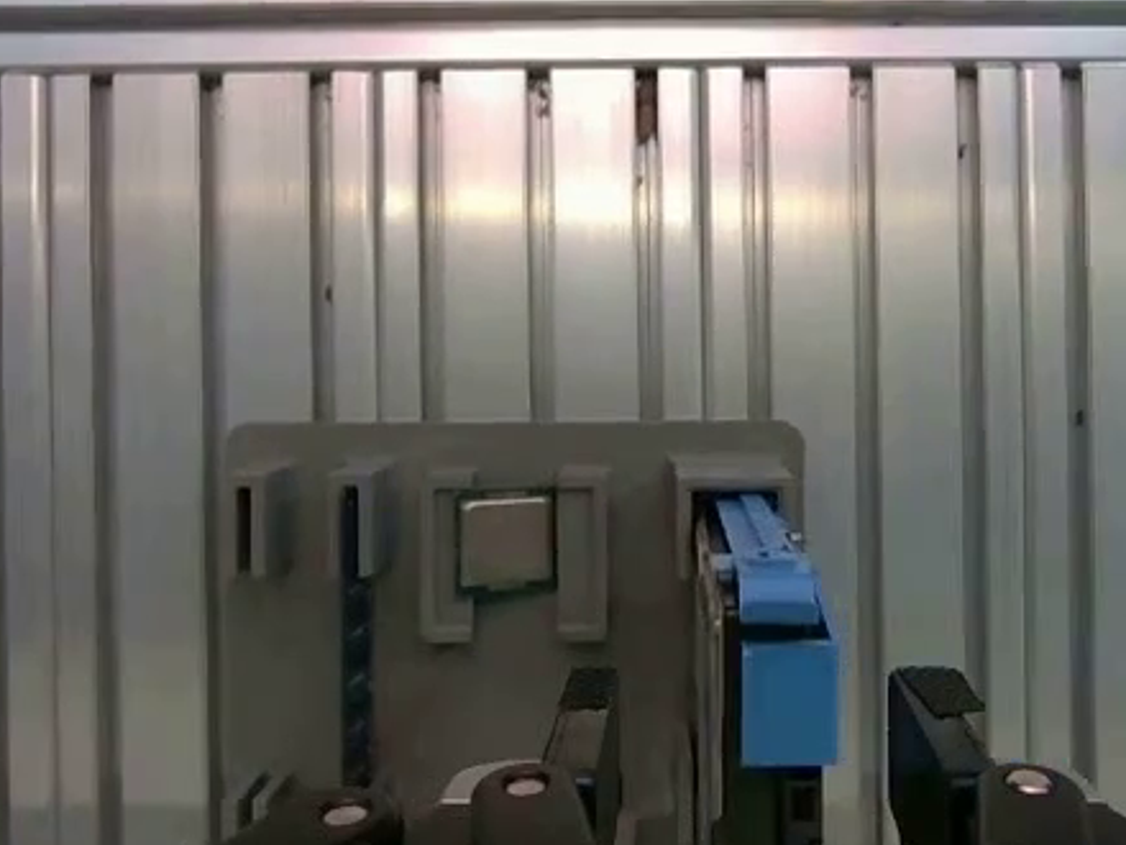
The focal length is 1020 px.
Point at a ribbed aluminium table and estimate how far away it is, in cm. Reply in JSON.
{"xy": [1109, 334], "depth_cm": 38.1}
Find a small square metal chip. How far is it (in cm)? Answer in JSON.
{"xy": [505, 544], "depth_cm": 35.5}
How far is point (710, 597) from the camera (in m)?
0.26
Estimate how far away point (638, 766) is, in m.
0.36
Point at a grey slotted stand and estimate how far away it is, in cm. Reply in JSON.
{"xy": [392, 469], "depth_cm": 36.0}
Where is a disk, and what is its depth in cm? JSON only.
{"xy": [763, 646], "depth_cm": 21.5}
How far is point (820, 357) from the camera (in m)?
0.38
